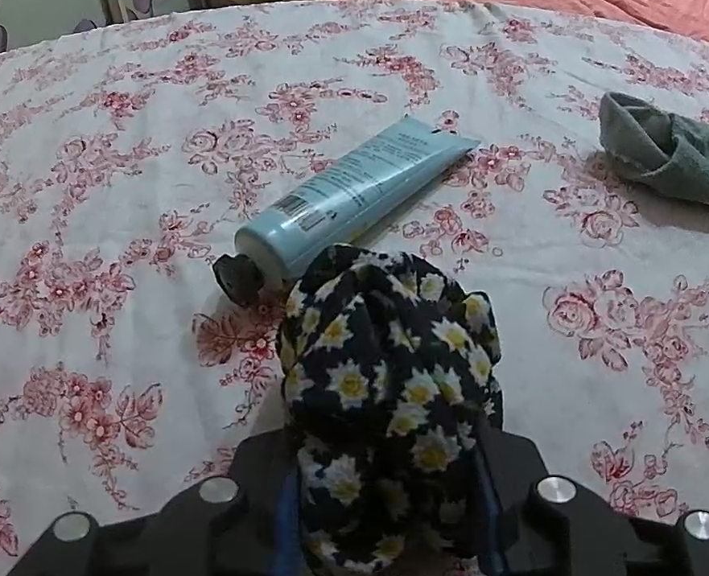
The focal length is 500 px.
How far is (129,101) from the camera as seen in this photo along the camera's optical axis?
242 mm

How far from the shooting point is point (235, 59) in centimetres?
26.3

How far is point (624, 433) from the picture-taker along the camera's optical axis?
0.390ft

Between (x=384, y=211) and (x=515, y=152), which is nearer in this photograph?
(x=384, y=211)

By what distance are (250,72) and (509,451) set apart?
0.782 feet

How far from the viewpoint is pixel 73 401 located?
0.132m

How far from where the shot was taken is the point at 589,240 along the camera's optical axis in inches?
6.45

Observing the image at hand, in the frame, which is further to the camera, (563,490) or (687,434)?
(687,434)

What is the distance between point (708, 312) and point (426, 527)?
0.126 metres

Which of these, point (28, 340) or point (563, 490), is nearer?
point (563, 490)

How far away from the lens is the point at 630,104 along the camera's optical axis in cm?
17.9

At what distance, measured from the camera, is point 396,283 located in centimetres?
9.6

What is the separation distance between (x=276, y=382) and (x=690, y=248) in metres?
0.159

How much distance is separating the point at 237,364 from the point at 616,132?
0.560 ft

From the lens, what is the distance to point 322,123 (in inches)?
8.39

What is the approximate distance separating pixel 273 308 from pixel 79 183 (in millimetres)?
125

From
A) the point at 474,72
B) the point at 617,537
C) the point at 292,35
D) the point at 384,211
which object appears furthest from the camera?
the point at 292,35

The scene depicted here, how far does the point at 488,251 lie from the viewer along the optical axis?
0.531 feet

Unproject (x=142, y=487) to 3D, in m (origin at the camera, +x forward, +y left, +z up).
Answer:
(0.117, 0.057, -0.053)

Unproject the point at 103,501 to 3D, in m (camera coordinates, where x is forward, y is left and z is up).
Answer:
(0.114, 0.069, -0.058)

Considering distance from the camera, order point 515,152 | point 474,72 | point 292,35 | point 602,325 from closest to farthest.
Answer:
point 602,325, point 515,152, point 474,72, point 292,35

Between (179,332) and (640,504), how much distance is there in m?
0.142

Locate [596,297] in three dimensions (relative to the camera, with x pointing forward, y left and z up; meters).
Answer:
(0.148, -0.079, -0.003)
